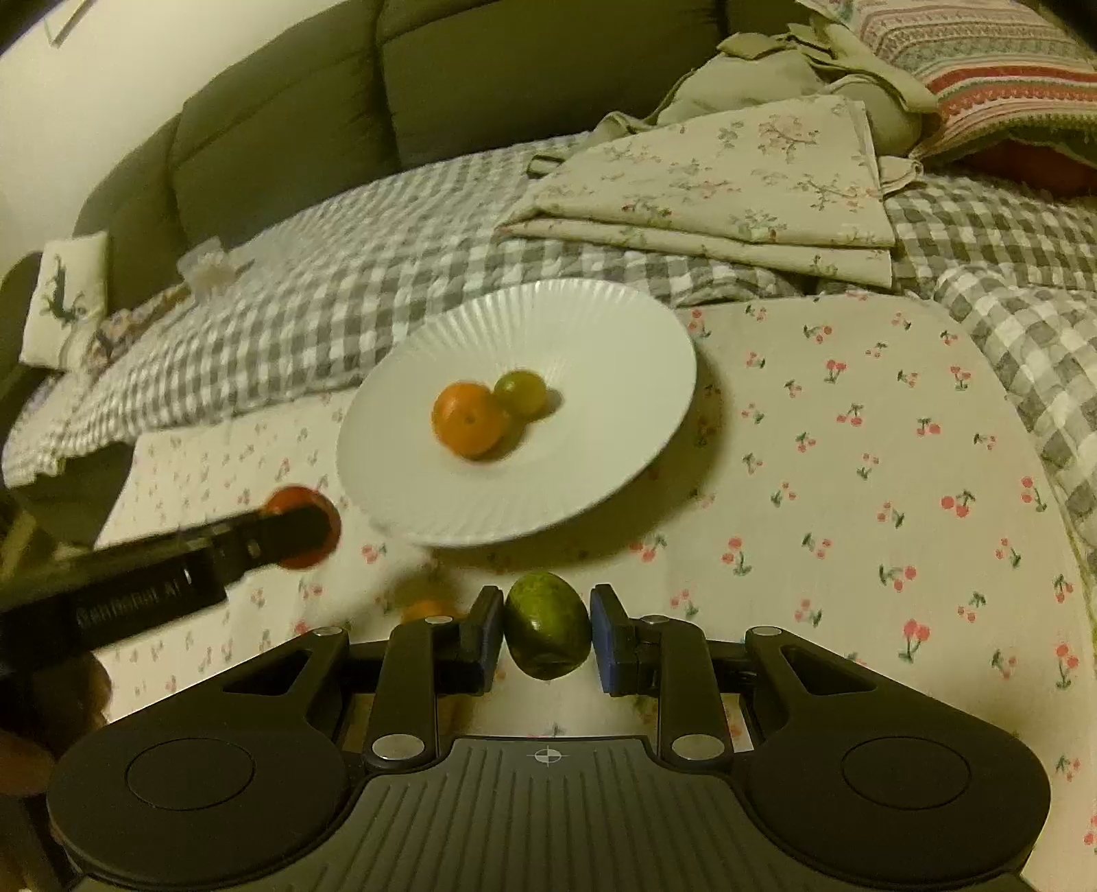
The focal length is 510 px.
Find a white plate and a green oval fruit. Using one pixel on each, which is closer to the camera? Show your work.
White plate: pixel (618, 357), depth ≈ 29.9 cm
Green oval fruit: pixel (546, 624), depth ≈ 12.5 cm
Comparison: 12.5 < 29.9
Answer: green oval fruit
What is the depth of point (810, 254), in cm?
29.0
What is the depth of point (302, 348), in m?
0.401
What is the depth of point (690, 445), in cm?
26.8
